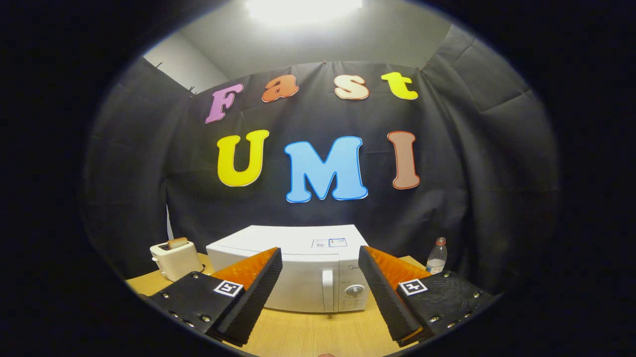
Along the camera's viewing axis, the microwave located at (298, 270) is 26.7 cm out.
The z-distance from the camera to the spot at (325, 92) is 69.9 cm.
The spot at (292, 79) lies at roughly 73.2 cm from the camera.
Measured from the camera, the spot at (361, 91) is 68.7 cm away.
Along the camera's viewing axis, the spot at (224, 192) is 67.6 cm out.
From where the picture was taken, the spot at (293, 113) is about 70.3 cm away.
The estimated depth of the spot at (378, 189) from the camera is 63.4 cm.
Seen from the camera, the spot at (239, 170) lies at a depth of 68.8 cm.
